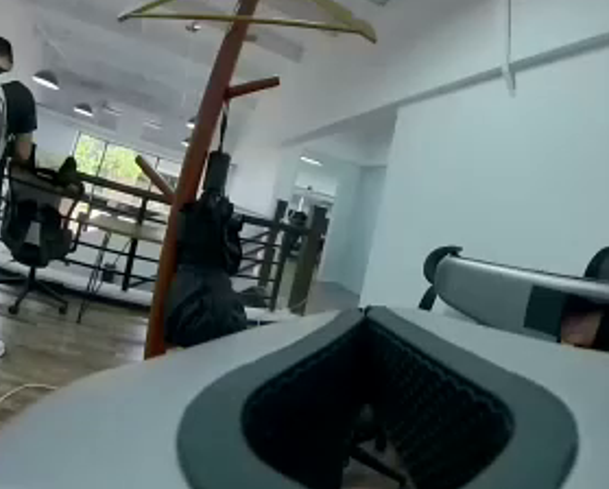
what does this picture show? a tilted view of an office-like room with a wooden coat stand holding a black bag, seen from behind a dark gripper.
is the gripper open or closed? looks closed, the tips are touching
How far does the camera sit from the point @ (x=215, y=90)? (Unit: metres) Return JSON. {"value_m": 0.45}
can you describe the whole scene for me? it's a bright office-like room with white walls, a wood-look floor and hanging lamps, seen at a tilt. a wooden coat stand with a hanger on top and a black bag hanging from it stands left of the middle, with a black office chair and a person at the left edge. a dark gripper fills the bottom of the view, and there's a grey and black object on the right.
